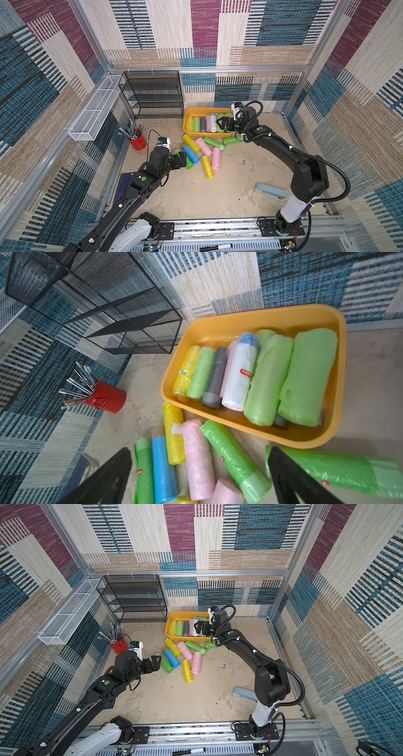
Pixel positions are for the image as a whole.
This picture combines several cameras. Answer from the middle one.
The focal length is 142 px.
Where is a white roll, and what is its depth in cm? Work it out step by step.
Position in the image: (238, 383)
Opposite edges: (230, 368), (251, 374)
Apparent size = √((251 − 230)² + (374 − 368)²) = 22 px
Physical size ≈ 4.0 cm
Depth = focal length × physical size ÷ apparent size = 142 × 4.0 ÷ 22 = 25.8 cm
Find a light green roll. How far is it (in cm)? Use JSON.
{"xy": [307, 376], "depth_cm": 20.4}
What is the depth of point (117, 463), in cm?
8.1
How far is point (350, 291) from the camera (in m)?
0.26
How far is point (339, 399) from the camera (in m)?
0.19
